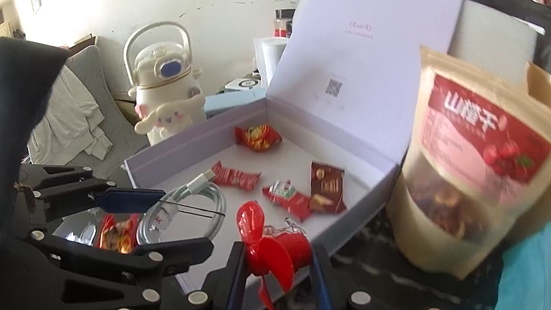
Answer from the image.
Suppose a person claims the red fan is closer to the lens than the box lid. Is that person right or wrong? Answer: Right
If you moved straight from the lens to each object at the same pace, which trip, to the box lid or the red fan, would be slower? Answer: The box lid
